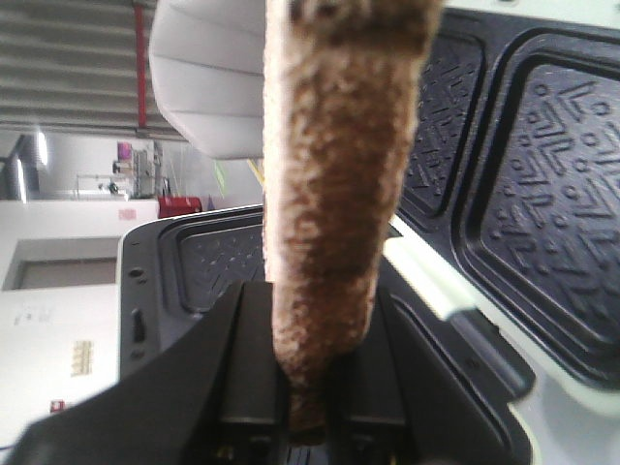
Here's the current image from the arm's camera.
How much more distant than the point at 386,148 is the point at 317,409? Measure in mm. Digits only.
33
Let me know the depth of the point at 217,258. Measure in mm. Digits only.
321
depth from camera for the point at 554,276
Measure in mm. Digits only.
222
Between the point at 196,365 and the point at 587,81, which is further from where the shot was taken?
point at 587,81
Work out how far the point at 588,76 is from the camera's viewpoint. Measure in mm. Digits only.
206
